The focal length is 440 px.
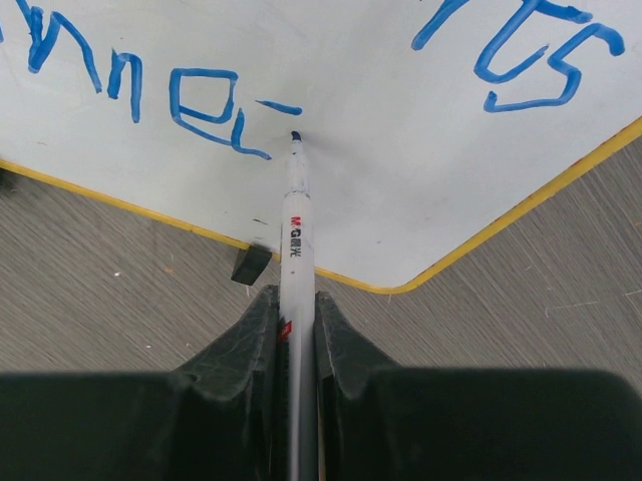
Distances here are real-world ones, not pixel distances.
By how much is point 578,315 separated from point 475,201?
21.5 centimetres

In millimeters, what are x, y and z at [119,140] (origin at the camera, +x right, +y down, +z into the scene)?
(-83, -41, 177)

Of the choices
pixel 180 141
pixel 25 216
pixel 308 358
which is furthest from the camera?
pixel 25 216

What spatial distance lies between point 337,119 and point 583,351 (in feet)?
0.99

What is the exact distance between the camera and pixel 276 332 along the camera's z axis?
0.11 meters

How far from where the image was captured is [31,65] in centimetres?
15.0

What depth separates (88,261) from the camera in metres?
0.24

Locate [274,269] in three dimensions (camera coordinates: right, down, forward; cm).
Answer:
(-2.9, 1.8, 26.6)

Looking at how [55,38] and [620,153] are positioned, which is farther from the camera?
[620,153]

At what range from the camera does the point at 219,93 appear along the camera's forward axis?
14.8 cm

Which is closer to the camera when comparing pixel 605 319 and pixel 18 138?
pixel 18 138

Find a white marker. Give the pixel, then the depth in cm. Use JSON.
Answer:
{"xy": [297, 215], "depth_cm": 13.3}

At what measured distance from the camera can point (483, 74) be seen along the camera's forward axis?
127mm

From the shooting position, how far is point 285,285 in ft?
0.39

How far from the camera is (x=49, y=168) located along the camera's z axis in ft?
0.66

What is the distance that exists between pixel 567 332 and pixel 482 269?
0.09 m

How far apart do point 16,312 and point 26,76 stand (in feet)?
0.49

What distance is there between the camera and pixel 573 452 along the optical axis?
3.1 cm
